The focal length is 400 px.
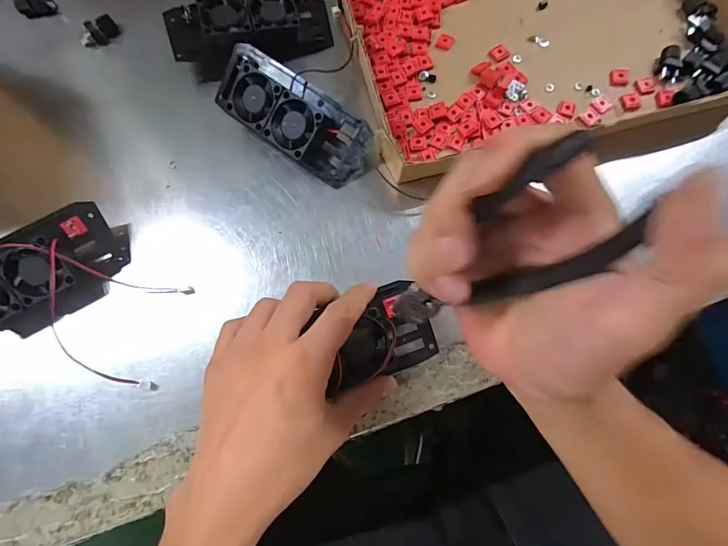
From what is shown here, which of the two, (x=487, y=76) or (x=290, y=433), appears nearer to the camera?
(x=290, y=433)

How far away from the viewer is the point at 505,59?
13.63 inches

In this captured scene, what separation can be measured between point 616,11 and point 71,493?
0.58 metres

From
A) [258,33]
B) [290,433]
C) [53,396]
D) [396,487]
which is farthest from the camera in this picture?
[396,487]

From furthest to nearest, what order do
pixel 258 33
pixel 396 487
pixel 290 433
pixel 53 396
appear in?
pixel 396 487
pixel 258 33
pixel 53 396
pixel 290 433

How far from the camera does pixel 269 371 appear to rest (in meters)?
0.21

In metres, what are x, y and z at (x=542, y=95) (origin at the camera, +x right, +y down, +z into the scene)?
(0.149, -0.148, 0.338)

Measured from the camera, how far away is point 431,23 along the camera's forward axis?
35.5cm

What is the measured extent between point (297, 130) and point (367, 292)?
14.3 cm

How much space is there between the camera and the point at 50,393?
11.16 inches

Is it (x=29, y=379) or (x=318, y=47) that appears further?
(x=318, y=47)

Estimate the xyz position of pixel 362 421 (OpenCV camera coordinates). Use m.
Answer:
(-0.001, 0.105, 0.283)

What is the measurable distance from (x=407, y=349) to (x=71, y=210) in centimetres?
26.4

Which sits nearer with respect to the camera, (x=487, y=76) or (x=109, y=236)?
(x=109, y=236)

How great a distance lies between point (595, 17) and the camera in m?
0.36

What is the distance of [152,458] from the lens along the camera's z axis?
273mm

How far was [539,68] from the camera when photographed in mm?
348

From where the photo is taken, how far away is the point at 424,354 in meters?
0.27

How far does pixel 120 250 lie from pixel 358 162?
201 millimetres

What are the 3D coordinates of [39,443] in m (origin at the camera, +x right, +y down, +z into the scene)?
(-0.228, 0.120, 0.272)

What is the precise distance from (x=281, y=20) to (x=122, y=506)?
0.39 m

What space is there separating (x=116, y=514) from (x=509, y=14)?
1.665ft

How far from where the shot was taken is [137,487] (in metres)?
0.27
